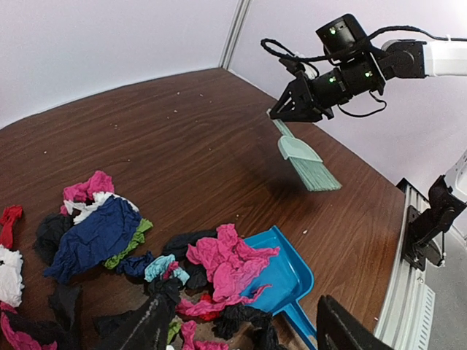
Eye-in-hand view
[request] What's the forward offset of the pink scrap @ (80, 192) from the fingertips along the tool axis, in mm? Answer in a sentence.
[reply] Counting only the direction the gripper points, the pink scrap @ (80, 192) is ahead of the jaw tips by 178 mm.
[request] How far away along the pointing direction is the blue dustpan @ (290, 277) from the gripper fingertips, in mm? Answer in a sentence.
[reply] Looking down the gripper's axis, the fingertips are behind the blue dustpan @ (290, 277) by 168 mm.
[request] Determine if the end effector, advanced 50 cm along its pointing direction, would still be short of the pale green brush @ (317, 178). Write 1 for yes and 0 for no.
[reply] 0
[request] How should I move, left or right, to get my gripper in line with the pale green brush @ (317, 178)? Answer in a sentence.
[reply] With respect to the fingers, the pale green brush @ (317, 178) is located on the right.
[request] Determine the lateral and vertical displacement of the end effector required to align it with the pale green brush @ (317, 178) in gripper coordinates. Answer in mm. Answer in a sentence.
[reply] To center the pale green brush @ (317, 178) on the tool axis, the gripper moves 113 mm right and 55 mm down.
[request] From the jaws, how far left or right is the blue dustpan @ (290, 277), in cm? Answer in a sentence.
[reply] Lining my fingers up with the blue dustpan @ (290, 277) takes a sideways move of 6.7 cm right.
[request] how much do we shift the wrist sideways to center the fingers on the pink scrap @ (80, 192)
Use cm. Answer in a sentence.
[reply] The lateral move that lines the hand up with the pink scrap @ (80, 192) is 20.8 cm left.
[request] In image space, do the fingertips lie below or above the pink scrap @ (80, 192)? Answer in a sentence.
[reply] The fingertips appear below the pink scrap @ (80, 192) in the frame.
